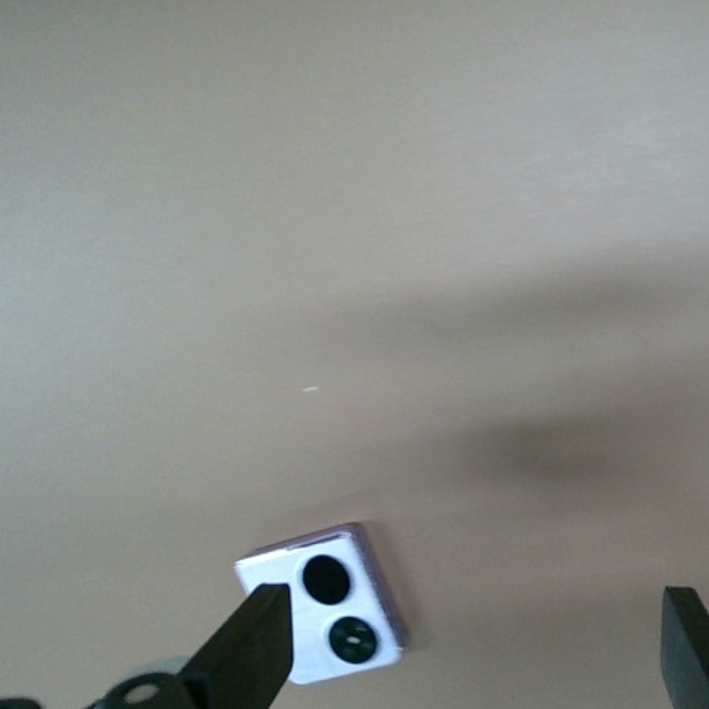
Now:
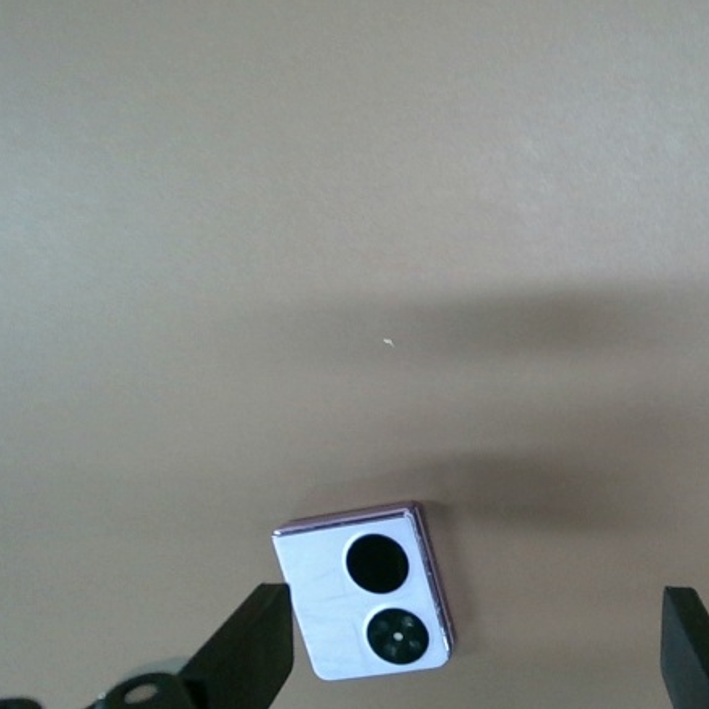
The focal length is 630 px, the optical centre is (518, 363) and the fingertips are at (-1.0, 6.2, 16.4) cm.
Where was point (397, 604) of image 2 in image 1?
[349, 613]
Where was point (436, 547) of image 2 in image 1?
[381, 559]
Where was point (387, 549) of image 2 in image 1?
[334, 566]
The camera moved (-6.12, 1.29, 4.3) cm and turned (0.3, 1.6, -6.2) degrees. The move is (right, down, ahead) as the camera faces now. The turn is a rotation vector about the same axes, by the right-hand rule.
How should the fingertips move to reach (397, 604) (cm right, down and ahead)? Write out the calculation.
Match in image 1: (349, 613)
Lens distortion: small
With the camera's turn undone = (349, 613) rotated by (-0.3, -1.6, 6.2) degrees = (303, 598)
Shift in x = 303 - 397 = -94 px
Pixels from centre = 303 - 518 = -215 px
Depth = (focal length * move right - pixels from centre * move ahead) / shift = (630 * (-6.12) - (-215) * 4.3) / (-94) = (-3855.6 - (-924.5)) / (-94) = -2931.1 / (-94) = 31.2 cm
Right of the camera ~ -6.1 cm
Down from the camera ~ 12.1 cm
From the fingertips = (right, down, depth) - fingertips = (-6.1, 12.1, 31.2) - (-1.0, 6.2, 16.4) = (-5.1, 5.9, 14.8) cm
Would closing now pinch that exact spot? no
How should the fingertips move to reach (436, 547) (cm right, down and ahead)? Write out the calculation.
Match in image 1: (381, 559)
Lens distortion: small
With the camera's turn undone = (381, 559) rotated by (-0.3, -1.6, 6.2) degrees = (341, 547)
Shift in x = 341 - 436 = -95 px
Pixels from centre = 341 - 518 = -177 px
Depth = (focal length * move right - pixels from centre * move ahead) / shift = (630 * (-6.12) - (-177) * 4.3) / (-95) = (-3855.6 - (-761.1)) / (-95) = -3094.5 / (-95) = 32.6 cm
Right of the camera = (x - centre x) * depth / focal length = (436 - 518) * 32.6 / 630 = -4.2 cm
Down from the camera = (y - centre y) * depth / focal length = (547 - 363) * 32.6 / 630 = 9.5 cm
From the fingertips = (right, down, depth) - fingertips = (-4.2, 9.5, 32.6) - (-1.0, 6.2, 16.4) = (-3.2, 3.3, 16.2) cm
Would closing now pinch that exact spot? no
